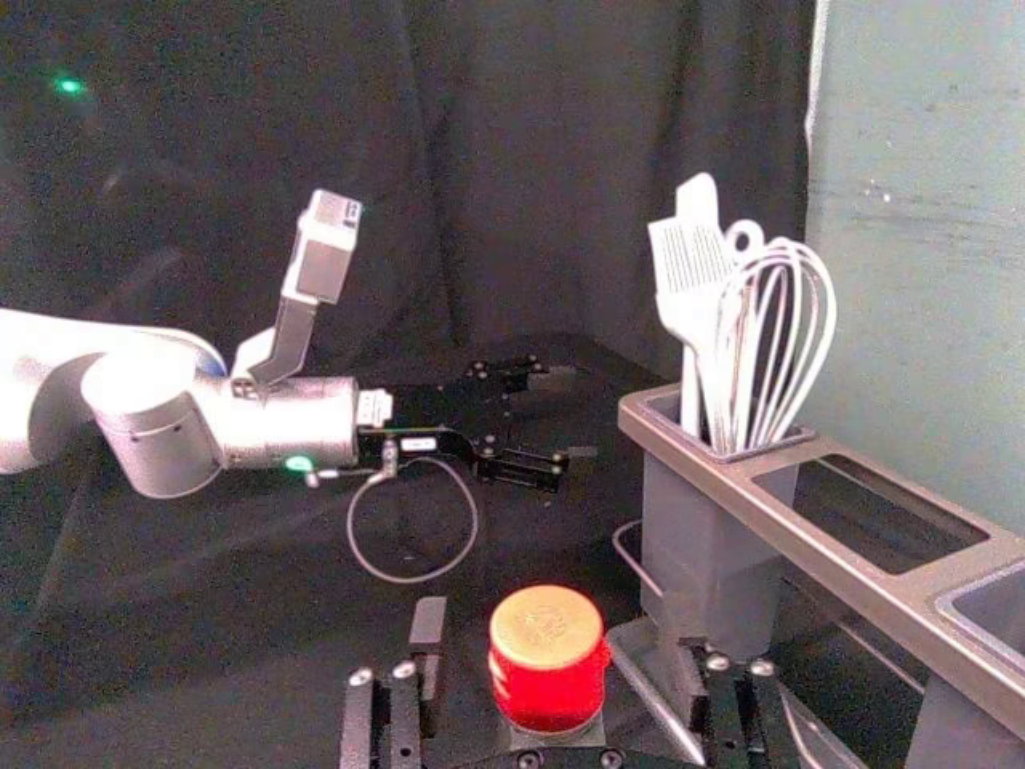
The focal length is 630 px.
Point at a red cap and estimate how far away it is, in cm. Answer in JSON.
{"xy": [548, 656], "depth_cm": 15.0}
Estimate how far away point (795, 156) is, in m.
0.815
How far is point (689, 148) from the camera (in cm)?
82.4
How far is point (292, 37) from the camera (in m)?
0.650
